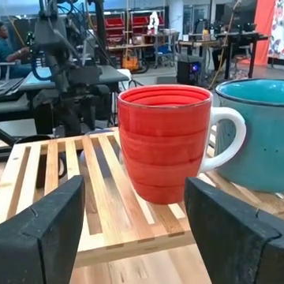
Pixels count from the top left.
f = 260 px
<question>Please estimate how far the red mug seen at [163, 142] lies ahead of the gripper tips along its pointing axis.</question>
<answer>4.4 inches</answer>
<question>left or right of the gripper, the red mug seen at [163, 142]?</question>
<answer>Right</answer>
